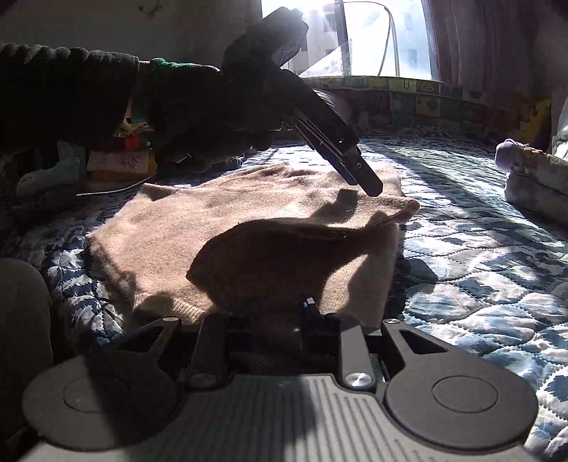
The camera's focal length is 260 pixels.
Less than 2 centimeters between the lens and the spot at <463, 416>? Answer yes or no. no
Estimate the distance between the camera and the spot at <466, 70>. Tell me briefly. 112.2 centimeters or so.
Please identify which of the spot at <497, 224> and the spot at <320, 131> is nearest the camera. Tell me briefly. The spot at <320, 131> is the nearer one.
